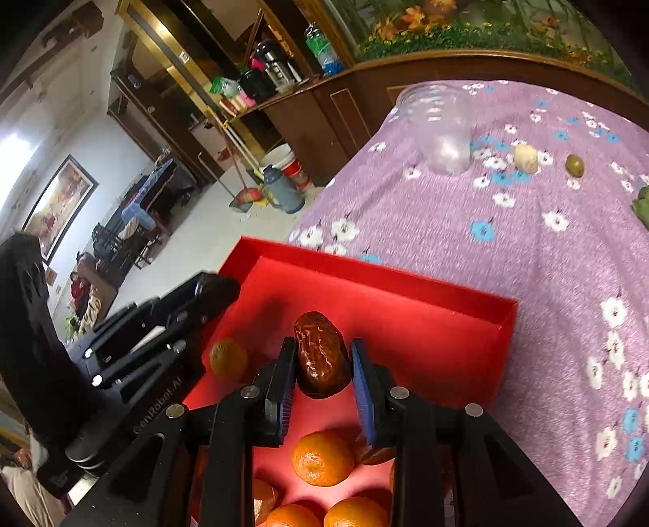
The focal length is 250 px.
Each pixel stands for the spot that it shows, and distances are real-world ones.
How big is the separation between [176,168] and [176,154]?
0.214 m

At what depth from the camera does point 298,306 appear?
0.663ft

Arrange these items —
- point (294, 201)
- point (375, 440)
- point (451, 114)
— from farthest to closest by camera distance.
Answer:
point (294, 201) > point (451, 114) > point (375, 440)

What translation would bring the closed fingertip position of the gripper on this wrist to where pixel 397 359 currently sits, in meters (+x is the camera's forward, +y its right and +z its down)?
(0.020, 0.048, 0.015)

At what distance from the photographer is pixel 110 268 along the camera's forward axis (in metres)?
2.832

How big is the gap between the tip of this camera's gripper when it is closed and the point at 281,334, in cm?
7.4

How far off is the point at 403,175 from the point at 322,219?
0.103m

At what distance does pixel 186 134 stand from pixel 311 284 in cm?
366.0

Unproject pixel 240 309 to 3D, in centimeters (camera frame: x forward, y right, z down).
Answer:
(22.8, -7.7, 2.8)

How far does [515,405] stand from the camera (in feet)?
0.328

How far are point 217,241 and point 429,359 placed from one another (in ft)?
7.161

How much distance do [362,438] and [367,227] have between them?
180 millimetres

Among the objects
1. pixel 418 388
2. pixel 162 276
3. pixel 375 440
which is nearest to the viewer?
pixel 375 440

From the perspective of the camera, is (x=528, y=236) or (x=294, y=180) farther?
(x=294, y=180)

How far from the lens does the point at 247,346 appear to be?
203 millimetres

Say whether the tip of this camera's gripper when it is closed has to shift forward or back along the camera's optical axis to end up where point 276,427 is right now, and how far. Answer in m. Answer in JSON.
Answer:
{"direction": "back", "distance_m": 0.062}

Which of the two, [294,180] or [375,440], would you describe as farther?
[294,180]

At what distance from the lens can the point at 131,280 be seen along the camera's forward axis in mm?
2939

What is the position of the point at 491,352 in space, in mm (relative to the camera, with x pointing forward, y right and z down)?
(124, 106, 45)

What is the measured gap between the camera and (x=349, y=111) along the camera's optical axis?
1.113m

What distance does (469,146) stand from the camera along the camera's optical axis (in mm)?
194

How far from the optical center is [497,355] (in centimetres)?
11.1

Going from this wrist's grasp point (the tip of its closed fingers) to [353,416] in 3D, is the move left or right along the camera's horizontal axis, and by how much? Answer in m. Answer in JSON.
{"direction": "right", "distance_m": 0.019}

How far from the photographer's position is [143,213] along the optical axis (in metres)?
2.523

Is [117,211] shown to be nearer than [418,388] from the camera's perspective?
No

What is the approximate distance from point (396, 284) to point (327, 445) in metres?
0.108

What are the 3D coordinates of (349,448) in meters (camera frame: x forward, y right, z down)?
(0.116, 0.016, 0.094)
